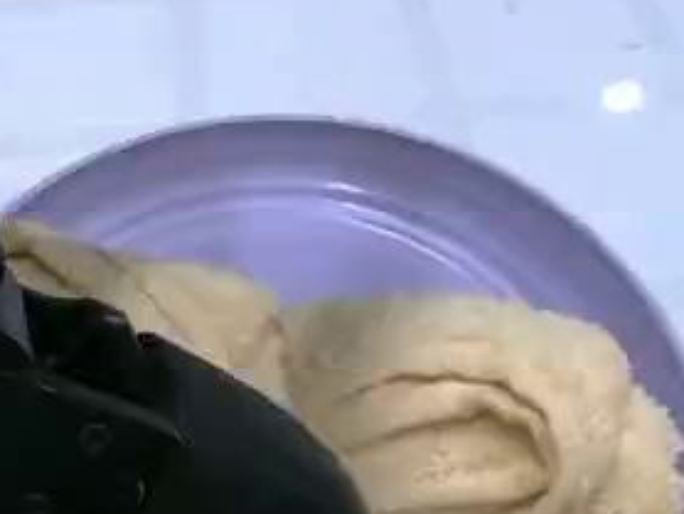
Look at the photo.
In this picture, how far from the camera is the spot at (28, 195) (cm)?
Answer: The camera is 27.9 centimeters from the spot at (28, 195).
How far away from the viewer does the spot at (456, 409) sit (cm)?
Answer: The depth is 18.9 centimeters.
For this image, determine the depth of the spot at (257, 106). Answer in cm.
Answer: Approximately 34.7 centimeters.
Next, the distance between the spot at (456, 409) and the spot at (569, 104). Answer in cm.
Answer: I'd say 18.8 centimeters.
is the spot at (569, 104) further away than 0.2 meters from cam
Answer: yes
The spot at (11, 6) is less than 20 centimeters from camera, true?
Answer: no
